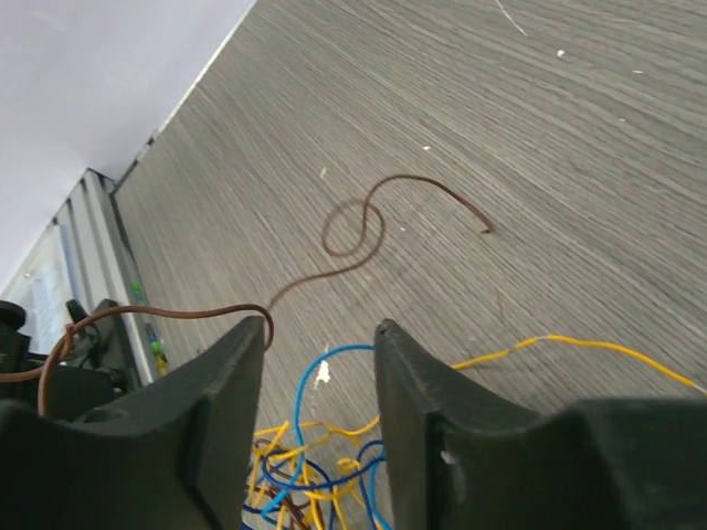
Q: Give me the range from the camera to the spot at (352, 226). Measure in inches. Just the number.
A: 10.4
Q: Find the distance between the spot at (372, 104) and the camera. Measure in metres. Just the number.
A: 0.289
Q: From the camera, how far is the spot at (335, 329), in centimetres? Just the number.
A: 24.9
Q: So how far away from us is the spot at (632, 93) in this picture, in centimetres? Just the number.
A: 20.1
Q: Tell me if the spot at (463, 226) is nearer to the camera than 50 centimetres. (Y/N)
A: Y
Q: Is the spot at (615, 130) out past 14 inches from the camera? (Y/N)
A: N
